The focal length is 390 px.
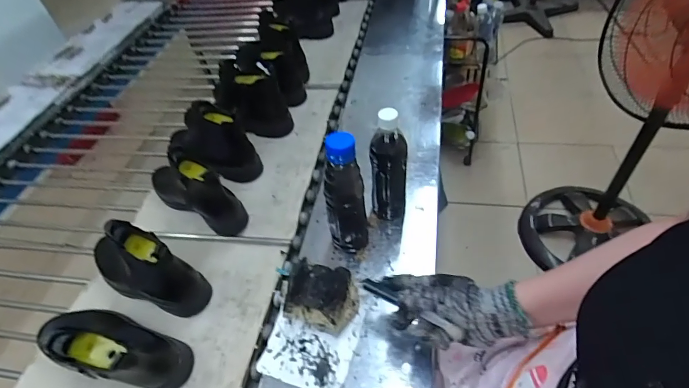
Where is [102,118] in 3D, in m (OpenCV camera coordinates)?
(-0.666, -0.209, 1.073)

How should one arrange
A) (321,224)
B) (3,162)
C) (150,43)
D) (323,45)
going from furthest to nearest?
1. (150,43)
2. (323,45)
3. (3,162)
4. (321,224)

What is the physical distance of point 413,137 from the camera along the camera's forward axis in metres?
0.852

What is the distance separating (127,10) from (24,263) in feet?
3.686

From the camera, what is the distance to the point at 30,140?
1.018m

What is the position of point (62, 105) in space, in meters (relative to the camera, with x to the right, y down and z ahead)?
(-0.805, -0.254, 1.114)

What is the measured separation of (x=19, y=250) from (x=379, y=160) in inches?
29.22

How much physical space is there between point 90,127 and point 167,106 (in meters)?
0.204

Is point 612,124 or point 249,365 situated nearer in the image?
point 249,365

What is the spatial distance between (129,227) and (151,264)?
77mm

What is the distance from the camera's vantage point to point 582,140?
1694 mm

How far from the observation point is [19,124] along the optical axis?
1016mm

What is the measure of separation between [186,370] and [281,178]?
0.408m

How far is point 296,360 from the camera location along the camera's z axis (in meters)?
0.547

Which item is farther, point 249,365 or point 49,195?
point 49,195

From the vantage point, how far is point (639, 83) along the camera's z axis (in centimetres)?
87.5

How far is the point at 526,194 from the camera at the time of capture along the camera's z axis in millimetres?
1775

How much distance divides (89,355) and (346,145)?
0.418m

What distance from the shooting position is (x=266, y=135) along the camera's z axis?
916 millimetres

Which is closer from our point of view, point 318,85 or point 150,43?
point 318,85

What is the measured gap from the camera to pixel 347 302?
569mm

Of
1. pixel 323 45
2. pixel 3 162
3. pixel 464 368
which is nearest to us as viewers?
pixel 464 368

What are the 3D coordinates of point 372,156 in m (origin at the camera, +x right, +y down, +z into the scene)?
(0.042, -0.058, 0.600)
